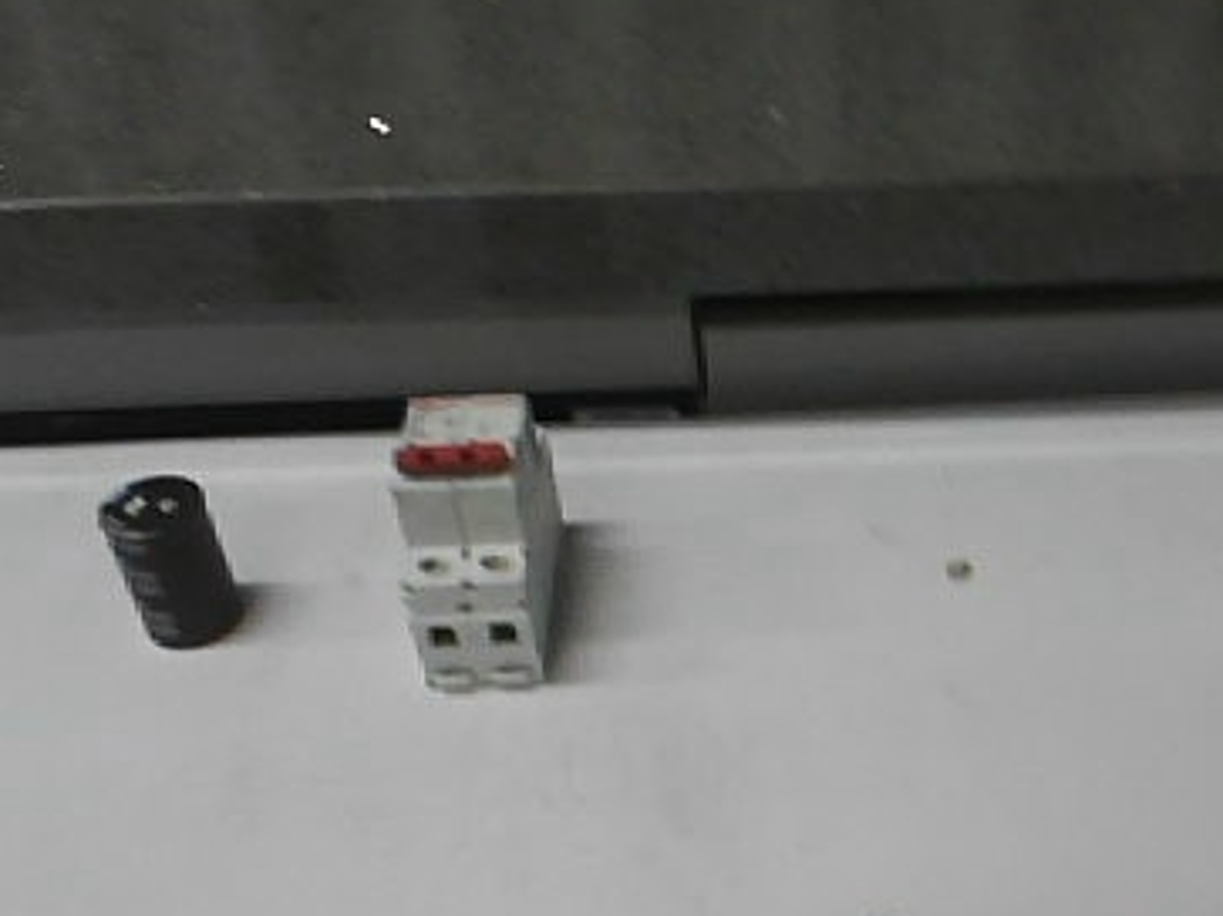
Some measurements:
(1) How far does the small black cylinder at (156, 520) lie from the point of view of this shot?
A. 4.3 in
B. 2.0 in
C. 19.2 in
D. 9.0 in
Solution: C. 19.2 in
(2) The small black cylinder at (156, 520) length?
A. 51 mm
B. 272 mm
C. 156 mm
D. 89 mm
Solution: A. 51 mm
